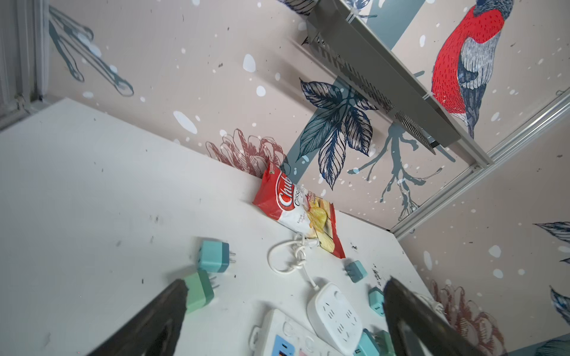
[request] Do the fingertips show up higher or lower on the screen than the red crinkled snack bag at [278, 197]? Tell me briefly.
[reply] The fingertips are lower in the shot.
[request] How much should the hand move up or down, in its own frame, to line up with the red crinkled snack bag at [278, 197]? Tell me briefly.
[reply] It's 6.9 inches down in the gripper's frame.
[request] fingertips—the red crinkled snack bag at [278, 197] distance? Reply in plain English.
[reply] Straight-line range from the fingertips to the red crinkled snack bag at [278, 197]: 15.1 inches.
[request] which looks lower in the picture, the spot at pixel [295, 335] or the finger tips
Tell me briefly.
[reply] The spot at pixel [295, 335] is lower in the picture.
